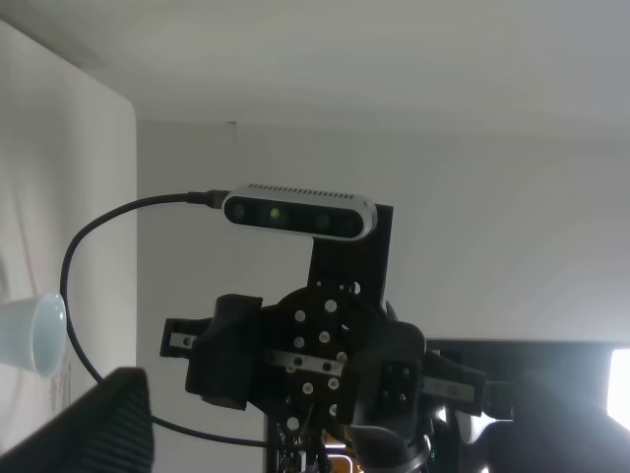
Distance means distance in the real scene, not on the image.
Q1. How far does pixel <366, 182> sit from pixel <328, 406>?
A1. I get 64.6 cm.

Q2. How far does pixel <302, 34> sit from pixel <543, 109>?
A2. I get 40.2 cm.

Q3. How far does pixel <332, 185> sit from pixel <519, 201>?
A3. I get 30.0 cm.

